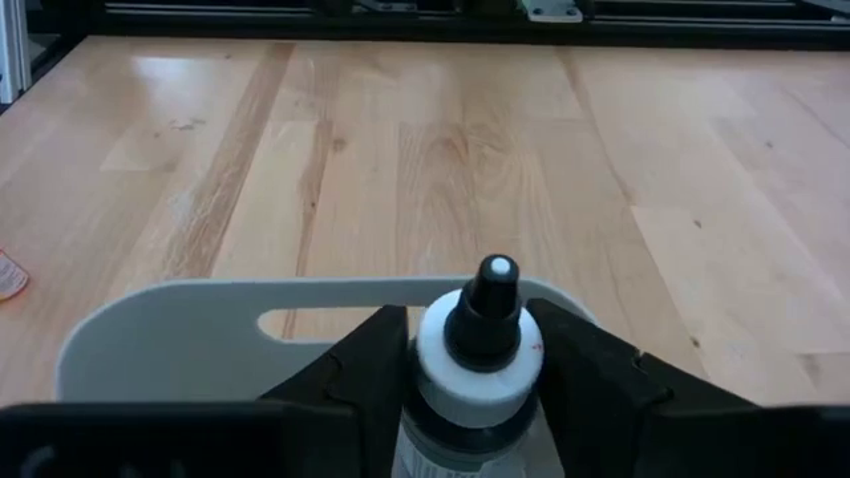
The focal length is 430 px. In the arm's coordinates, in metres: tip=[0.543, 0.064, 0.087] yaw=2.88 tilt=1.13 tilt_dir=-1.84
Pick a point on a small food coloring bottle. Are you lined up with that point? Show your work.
Small food coloring bottle: at (481, 348)
Spot straight below the gripper: (452, 437)
Error right in the image: about 0.000 m
Error up in the image: about -0.020 m (as if seen from straight overhead; perspective puts the point's pixel above the landing spot)
Image right, in the arm's axes = (cos(yaw), sin(yaw)) = (cos(2.88), sin(2.88)) = (-0.966, 0.259)
Image up, in the arm's axes = (-sin(yaw), cos(yaw)) = (-0.259, -0.966)
Move = error right * image right + error up * image up = 0.000 * (-0.966, 0.259) + (-0.020) * (-0.259, -0.966) = (0.005, 0.019) m
Target = tip + move = (0.543, 0.064) + (0.005, 0.019) = (0.548, 0.083) m
Distance to move = sqrt(0.005^2 + 0.019^2) = 0.01965 m
Lined up (within 0.02 m)? 0.01965 < 0.02, so yes
